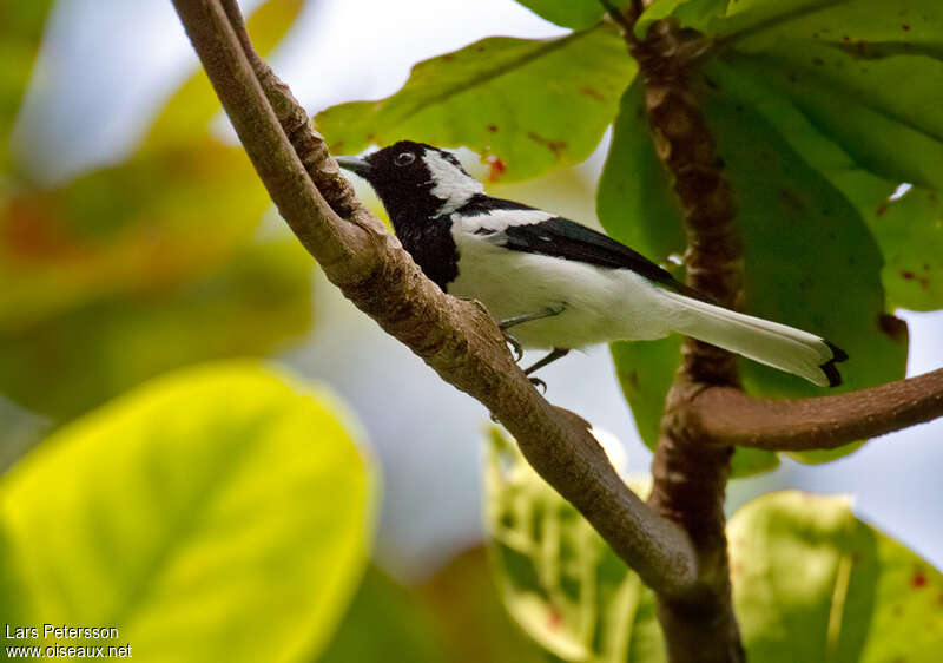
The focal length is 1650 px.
Relative to the camera, the leaf with holes at <499, 103> sits at a depth of 42.7 cm.
The distance from the camera to the black and white bird at <560, 271> exceeds that to pixel <857, 24> by 7.8 cm.
Of pixel <105, 250> and pixel <779, 536>, the one in front from the camera's view is pixel <779, 536>.
Going straight from the leaf with holes at <499, 103> to the green leaf at <653, 237> covers 5.9 cm.
Checking the green leaf at <653, 237> against pixel <126, 182>, the one with less depth is the green leaf at <653, 237>.
The distance separating pixel <857, 24> and the black and white bird at <560, 271> is roughly 11.9 cm.
Pixel <105, 250> lies at a distance from pixel <779, 536> of about 25.2 cm.
